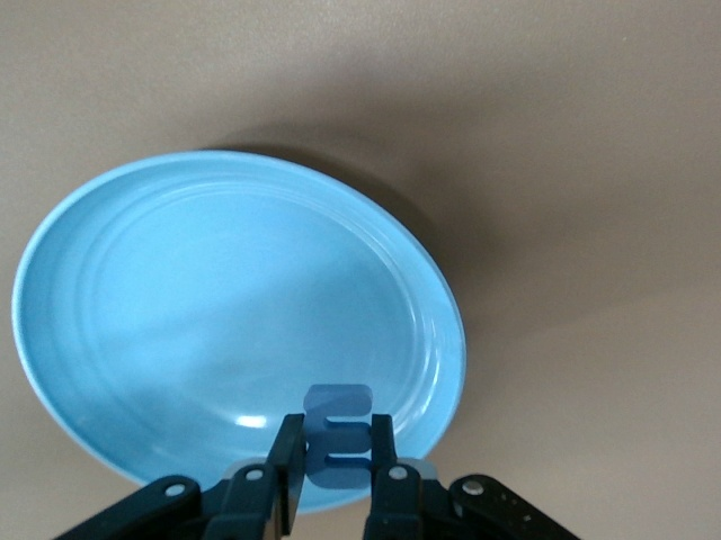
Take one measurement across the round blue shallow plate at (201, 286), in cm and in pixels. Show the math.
True size ≈ 18.5 cm
Opposite edges: (18, 345), (445, 284)
Apparent size = sqrt((445 - 18)^2 + (345 - 284)^2) = 431 px
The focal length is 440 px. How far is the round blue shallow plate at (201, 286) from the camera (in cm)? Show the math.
Depth = focal length * true size / apparent size = 440 * 18.5 / 431 = 18.9 cm
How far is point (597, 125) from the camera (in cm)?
17.1
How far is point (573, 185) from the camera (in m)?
0.182
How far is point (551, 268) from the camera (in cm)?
19.9
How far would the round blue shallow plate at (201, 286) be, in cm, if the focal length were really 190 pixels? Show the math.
Depth = focal length * true size / apparent size = 190 * 18.5 / 431 = 8.2 cm
